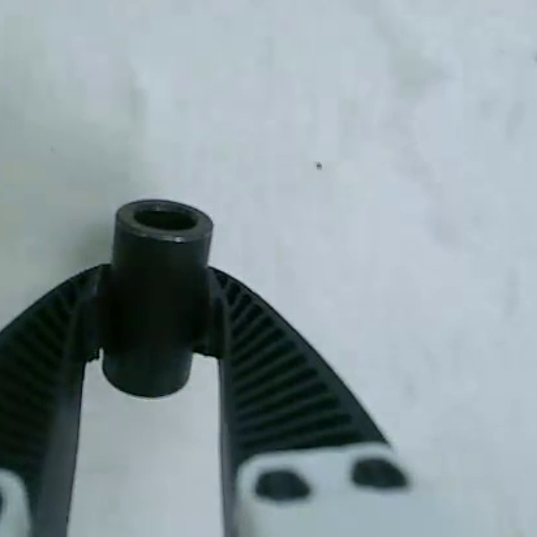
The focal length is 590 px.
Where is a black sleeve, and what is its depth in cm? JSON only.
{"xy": [163, 244], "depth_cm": 11.2}
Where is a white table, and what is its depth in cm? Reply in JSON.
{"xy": [379, 68], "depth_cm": 12.9}
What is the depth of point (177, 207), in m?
0.12
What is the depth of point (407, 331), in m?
0.14
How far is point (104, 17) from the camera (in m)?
0.13
